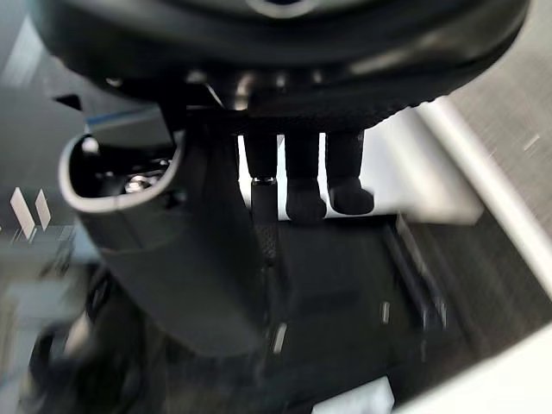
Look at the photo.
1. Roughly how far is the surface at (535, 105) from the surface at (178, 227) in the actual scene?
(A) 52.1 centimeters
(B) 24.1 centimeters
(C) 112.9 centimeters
A
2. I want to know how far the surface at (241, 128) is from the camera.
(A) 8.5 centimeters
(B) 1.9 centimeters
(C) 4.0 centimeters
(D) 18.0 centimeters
A
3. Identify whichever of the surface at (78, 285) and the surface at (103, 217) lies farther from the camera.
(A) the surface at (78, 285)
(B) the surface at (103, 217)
A
